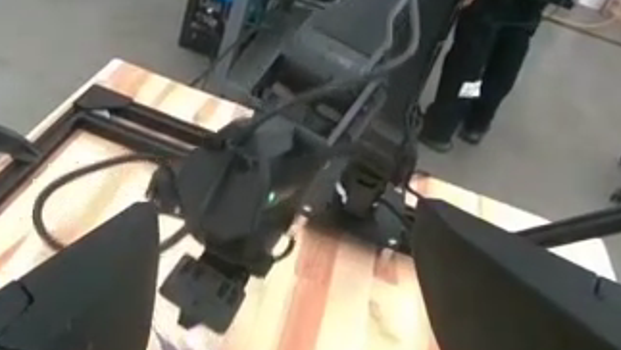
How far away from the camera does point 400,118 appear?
659mm

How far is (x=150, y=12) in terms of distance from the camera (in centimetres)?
299.0

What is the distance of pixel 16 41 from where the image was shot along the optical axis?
8.056 ft

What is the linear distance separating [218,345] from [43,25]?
96.02 inches

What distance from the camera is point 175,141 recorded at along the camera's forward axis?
797 millimetres

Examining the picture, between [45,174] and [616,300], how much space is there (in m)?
0.701

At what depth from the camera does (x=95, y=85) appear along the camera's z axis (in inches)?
32.57

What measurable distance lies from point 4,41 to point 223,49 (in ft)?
3.395

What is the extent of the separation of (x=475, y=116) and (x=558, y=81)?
1.286 metres

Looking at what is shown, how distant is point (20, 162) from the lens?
0.672 metres

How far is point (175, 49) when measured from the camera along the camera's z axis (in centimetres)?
276.6

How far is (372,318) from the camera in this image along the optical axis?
684mm

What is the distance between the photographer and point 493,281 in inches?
3.33

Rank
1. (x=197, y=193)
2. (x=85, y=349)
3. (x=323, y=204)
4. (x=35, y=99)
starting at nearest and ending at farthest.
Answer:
1. (x=85, y=349)
2. (x=197, y=193)
3. (x=323, y=204)
4. (x=35, y=99)

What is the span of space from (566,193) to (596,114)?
3.147 ft

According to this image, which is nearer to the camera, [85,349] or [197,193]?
[85,349]

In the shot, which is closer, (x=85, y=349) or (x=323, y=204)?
(x=85, y=349)

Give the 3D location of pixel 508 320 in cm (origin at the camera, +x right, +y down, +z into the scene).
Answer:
(2.4, 1.8, 8.2)

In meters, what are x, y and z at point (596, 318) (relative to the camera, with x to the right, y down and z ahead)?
(0.030, 0.015, 0.070)

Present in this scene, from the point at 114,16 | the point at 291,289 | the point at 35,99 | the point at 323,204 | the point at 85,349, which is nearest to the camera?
the point at 85,349

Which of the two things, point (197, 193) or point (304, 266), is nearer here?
point (197, 193)

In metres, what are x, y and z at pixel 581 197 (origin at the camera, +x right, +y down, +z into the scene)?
(1.131, 0.084, 2.791)

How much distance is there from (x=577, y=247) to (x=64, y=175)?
668 millimetres
